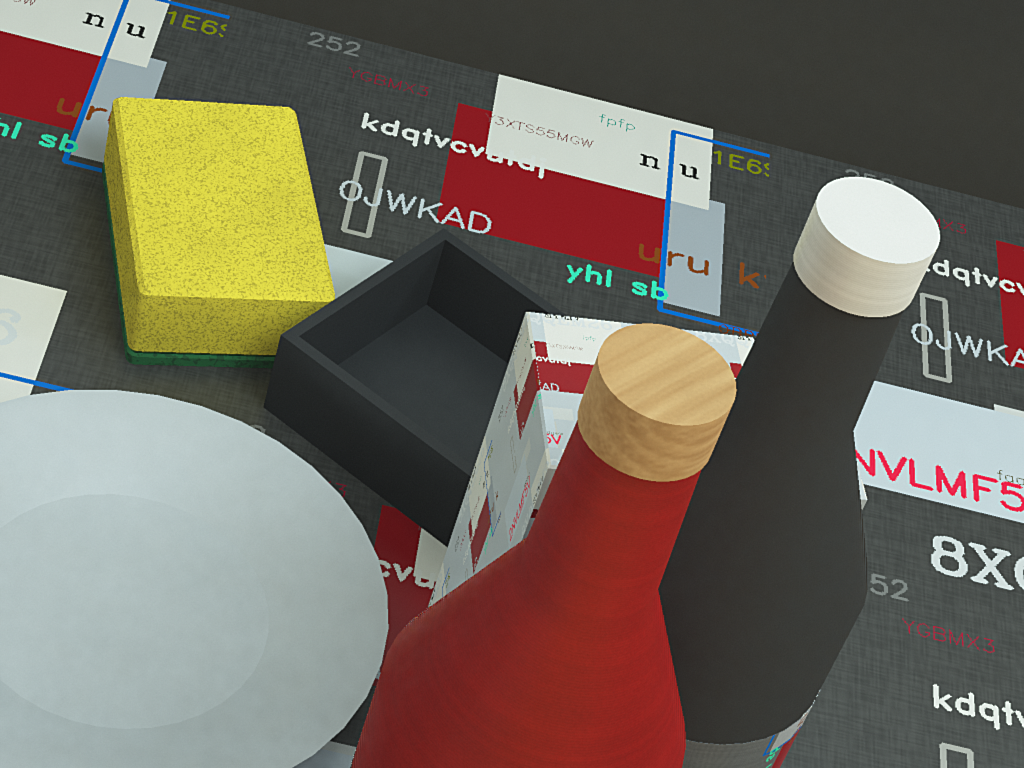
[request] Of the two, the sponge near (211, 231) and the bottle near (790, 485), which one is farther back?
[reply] The sponge is farther.
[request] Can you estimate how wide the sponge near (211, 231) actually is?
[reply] roughly 7.9 cm
